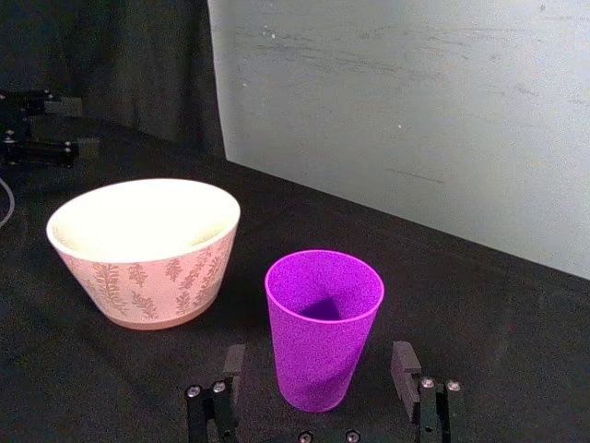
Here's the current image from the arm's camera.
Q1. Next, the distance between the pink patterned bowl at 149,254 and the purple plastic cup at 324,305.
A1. About 18.0 centimetres, straight-line.

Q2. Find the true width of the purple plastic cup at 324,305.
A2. It's about 5.3 centimetres across.

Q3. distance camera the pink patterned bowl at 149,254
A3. 33.1 centimetres or so.

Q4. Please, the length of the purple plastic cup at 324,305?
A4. It's about 9.6 centimetres long.

